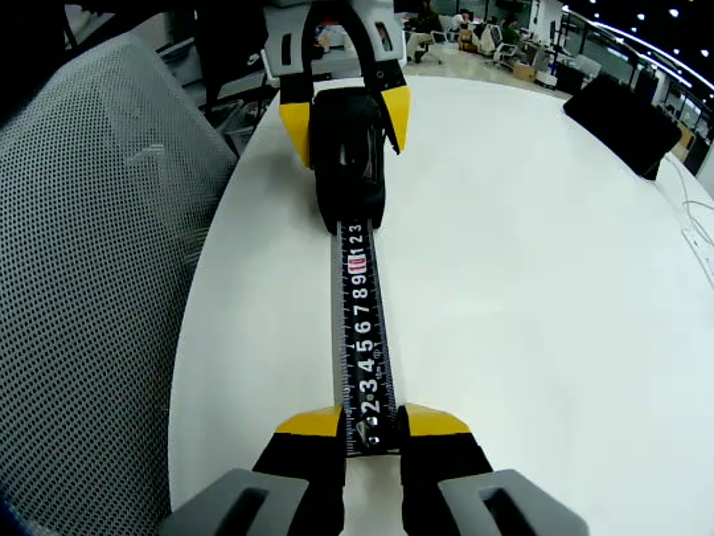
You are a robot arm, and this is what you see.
The picture puts the point at column 132, row 176 at a depth of 16.2cm.
The estimated depth of the point at column 345, row 301 from the camera is 15.0cm.
In the real scene, the point at column 503, row 376 and the point at column 381, row 449 are separated by 7.4cm, point to point.
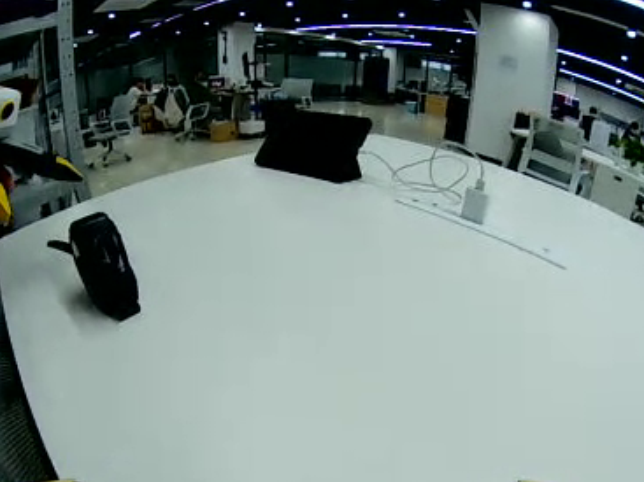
The picture puts the point at column 527, row 95 at a depth of 460.0cm.
The estimated depth of the point at column 55, row 379 from the camera is 23.0cm.
In the real scene, the point at column 232, row 21 and the point at column 55, row 379 are separated by 680.3cm, point to point.
